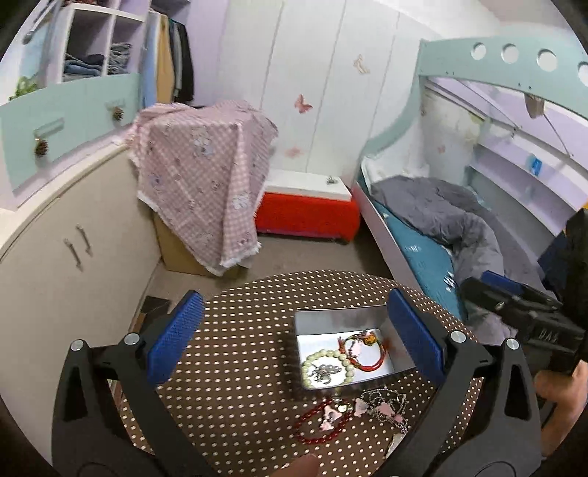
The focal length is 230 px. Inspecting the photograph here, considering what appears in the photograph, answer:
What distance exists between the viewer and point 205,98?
1190 millimetres

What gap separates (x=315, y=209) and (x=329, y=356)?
3.953 feet

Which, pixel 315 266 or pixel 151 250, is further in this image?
pixel 315 266

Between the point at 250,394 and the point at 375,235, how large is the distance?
1.219 meters

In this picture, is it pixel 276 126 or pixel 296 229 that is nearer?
pixel 276 126

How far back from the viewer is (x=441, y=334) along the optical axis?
0.066 m

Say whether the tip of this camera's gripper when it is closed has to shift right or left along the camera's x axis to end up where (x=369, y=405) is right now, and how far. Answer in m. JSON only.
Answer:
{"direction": "right", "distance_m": 0.089}

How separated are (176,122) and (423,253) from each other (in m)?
1.230

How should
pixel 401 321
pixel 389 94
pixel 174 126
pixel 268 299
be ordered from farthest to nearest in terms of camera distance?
1. pixel 389 94
2. pixel 174 126
3. pixel 268 299
4. pixel 401 321

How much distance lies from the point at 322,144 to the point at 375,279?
1.337 m

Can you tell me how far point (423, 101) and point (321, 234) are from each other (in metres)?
1.305

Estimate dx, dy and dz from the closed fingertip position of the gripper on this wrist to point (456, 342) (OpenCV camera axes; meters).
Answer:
(0.058, 0.007, -0.072)

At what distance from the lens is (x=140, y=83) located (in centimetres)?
69.3

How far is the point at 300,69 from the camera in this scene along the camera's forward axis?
1.219 meters

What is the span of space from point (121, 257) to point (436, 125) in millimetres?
2195

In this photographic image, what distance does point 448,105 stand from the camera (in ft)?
4.367

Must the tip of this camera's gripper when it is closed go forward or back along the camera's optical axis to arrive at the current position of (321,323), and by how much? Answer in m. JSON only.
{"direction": "forward", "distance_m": 0.128}

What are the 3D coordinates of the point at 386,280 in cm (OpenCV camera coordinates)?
(16.8, 9.8, 38.8)

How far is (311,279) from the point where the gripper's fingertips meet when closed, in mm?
247

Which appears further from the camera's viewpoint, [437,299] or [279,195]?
[279,195]

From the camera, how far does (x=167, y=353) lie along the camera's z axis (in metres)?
0.068

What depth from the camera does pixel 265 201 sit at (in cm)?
136.3

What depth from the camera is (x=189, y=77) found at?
1.015 meters

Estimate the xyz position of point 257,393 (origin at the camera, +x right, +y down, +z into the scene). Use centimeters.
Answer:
(-4.2, 18.8, 20.4)

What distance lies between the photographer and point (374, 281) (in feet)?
1.253

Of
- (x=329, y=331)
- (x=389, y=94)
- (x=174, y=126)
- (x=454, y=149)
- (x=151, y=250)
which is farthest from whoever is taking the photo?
(x=454, y=149)

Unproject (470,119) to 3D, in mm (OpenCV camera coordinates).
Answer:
(1539, -950, 1384)
